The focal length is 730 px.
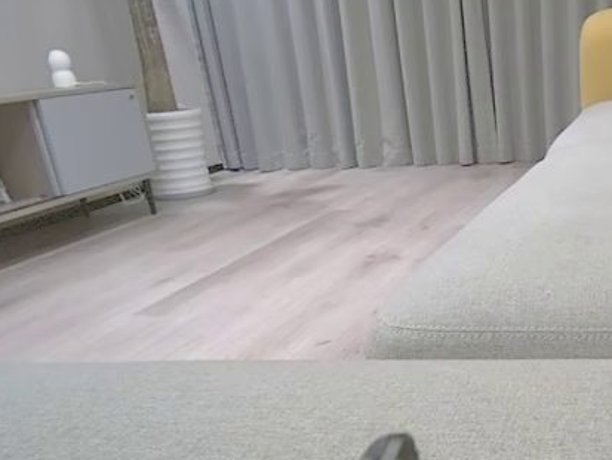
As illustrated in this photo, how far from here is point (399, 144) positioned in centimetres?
394.7

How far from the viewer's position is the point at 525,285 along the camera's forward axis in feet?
2.232

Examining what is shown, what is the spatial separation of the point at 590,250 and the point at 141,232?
8.076 ft

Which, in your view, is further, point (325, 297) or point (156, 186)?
point (156, 186)

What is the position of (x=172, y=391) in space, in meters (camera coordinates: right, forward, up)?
(-0.082, 0.498, -0.102)

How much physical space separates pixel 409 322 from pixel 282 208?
2.483 meters

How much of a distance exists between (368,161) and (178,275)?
6.184 feet

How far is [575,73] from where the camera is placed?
3.519m

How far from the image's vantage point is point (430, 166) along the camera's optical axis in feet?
12.498

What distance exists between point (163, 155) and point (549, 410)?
3296mm

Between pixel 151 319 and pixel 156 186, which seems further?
pixel 156 186

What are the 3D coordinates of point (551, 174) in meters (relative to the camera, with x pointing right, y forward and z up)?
(0.391, 1.196, 0.103)

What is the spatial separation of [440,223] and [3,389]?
2.116 meters

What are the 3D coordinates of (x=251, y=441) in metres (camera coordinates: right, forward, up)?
(-0.030, 0.395, -0.109)

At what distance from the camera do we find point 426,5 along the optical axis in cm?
375.9

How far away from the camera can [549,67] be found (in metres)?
3.565

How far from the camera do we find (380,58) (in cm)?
390.4

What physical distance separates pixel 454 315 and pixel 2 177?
8.445 feet

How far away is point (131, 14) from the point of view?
3.594 m

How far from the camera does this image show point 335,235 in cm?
258.6
